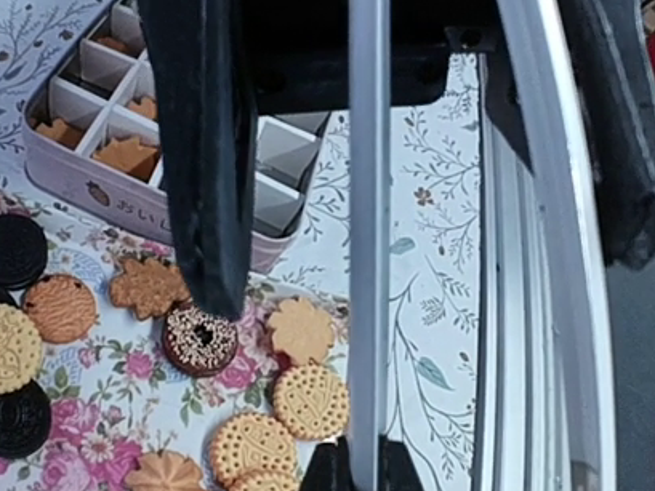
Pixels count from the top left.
(1) How far away from the viewer does the surface at 257,482 sit? Answer in inches. A rough figure will do.
Solution: around 11 in
(2) How far away from the viewer does the surface at 399,341 sit? Answer in inches. A rough figure will do.
Solution: around 15 in
(3) How far away from the viewer does the surface at 225,328 sit? Answer in inches. A rough figure will do.
Solution: around 12 in
(4) How far away from the viewer does the surface at 495,352 sit? Answer in inches. A rough figure will do.
Solution: around 16 in
(5) How far away from the viewer does the surface at 626,325 sit? Answer in inches. A rough figure will do.
Solution: around 19 in
(6) How far away from the viewer does the surface at 184,80 sit? Answer in inches. A rough figure will do.
Solution: around 3 in
(7) Estimate depth: the surface at 274,77. Answer in inches. A rough figure will do.
Solution: around 5 in
(8) In the actual world, the surface at 274,77 is how far from the surface at 626,325? Answer in inches. A rough figure will do.
Solution: around 19 in
